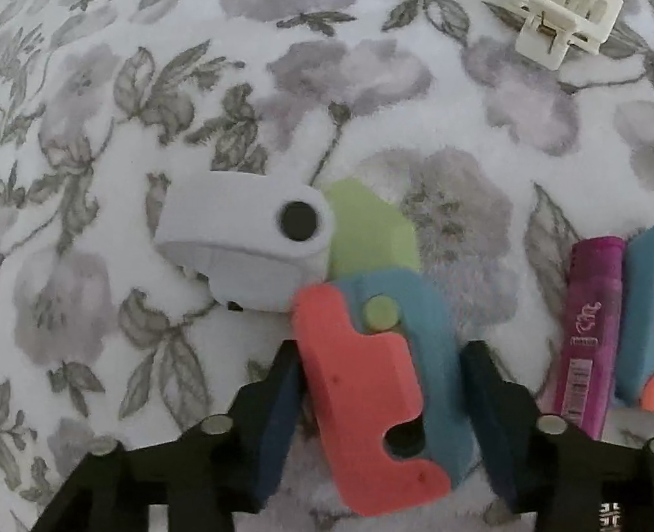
Query: Give the depth of the spot at pixel [365, 213] relative to the camera. Give it in centimetres.
Result: 12.7 cm
Query: Where along the depth axis is the spot at pixel [310, 30], counting from the camera? Give it in centimetres.
Result: 15.9 cm
Query: closer to camera: the spot at pixel [515, 372] or the spot at pixel [196, 116]?
Result: the spot at pixel [515, 372]
Query: At what distance from the camera does the spot at pixel [424, 164] appear? Give it in centimetres.
Result: 13.6 cm
